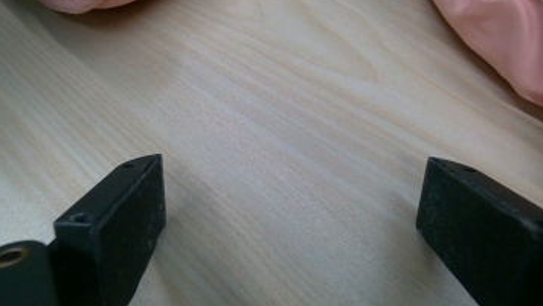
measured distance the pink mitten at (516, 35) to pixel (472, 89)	0.024 metres.
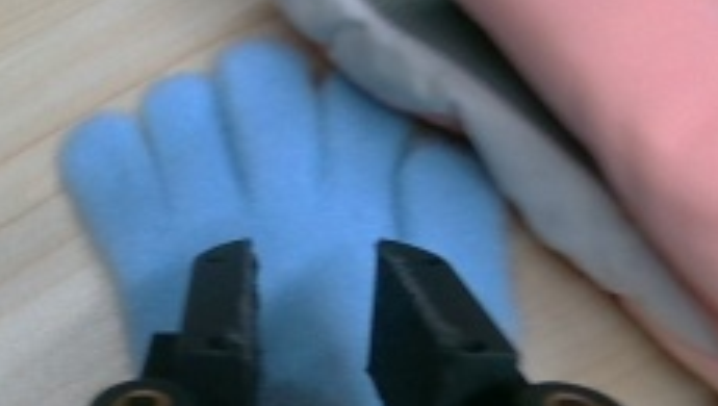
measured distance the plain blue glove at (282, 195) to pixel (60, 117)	0.057 metres.
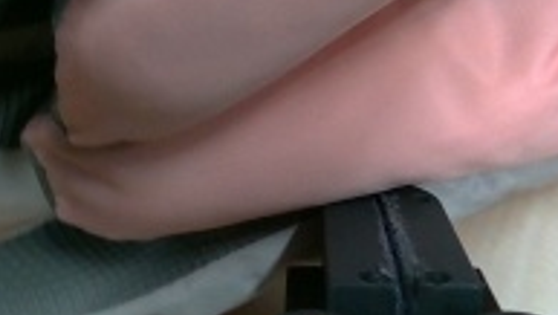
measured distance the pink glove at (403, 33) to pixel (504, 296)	0.061 metres.
